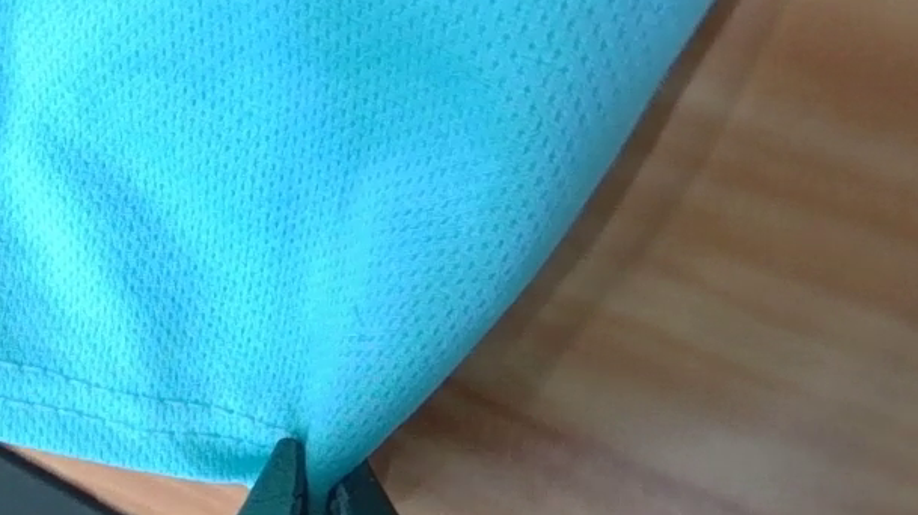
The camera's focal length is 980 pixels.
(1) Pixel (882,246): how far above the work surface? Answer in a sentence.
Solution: Measured up from the work surface, pixel (882,246) is at 0 mm.
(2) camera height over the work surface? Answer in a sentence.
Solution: The camera is 99 mm above the work surface.
